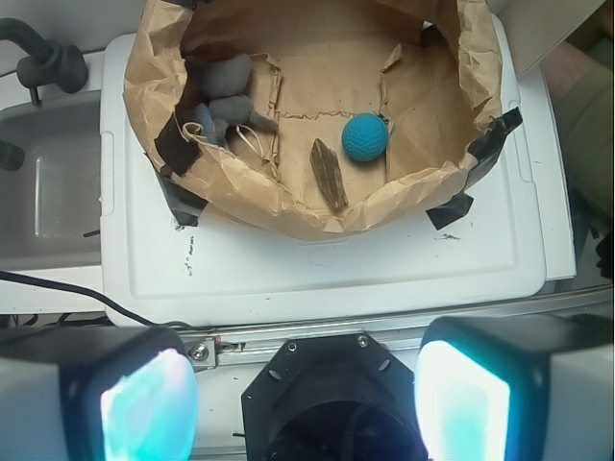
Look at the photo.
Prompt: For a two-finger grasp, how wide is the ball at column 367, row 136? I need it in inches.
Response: About 1.6 inches.

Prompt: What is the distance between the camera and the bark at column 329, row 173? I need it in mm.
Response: Around 280 millimeters.

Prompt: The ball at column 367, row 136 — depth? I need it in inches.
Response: I'd estimate 10.3 inches.

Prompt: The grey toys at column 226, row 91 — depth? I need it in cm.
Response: Roughly 26.7 centimeters.

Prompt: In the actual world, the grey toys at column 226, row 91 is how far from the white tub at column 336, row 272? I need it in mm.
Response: That's roughly 185 millimeters.

